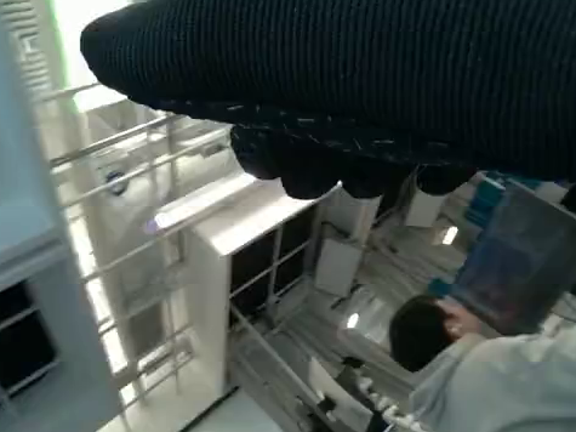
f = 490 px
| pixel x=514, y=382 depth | 101.4 cm |
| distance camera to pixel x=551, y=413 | 97.2 cm |
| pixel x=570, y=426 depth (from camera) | 99.6 cm |
